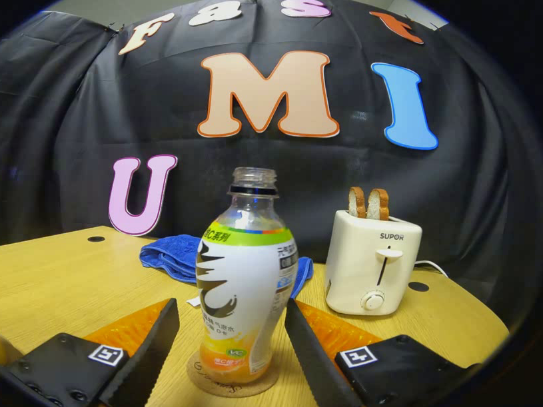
Operator: Can you tell how far the white toaster near <372, 270> is from the camera?
Robot: 234 millimetres
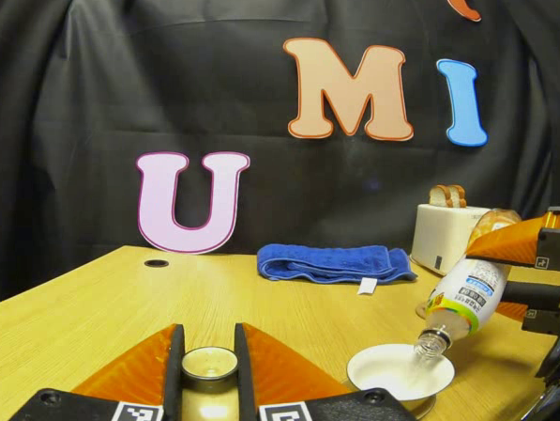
Operator: Can you tell how far the spot at pixel <242, 94> is from the camera?
Robot: 706 millimetres
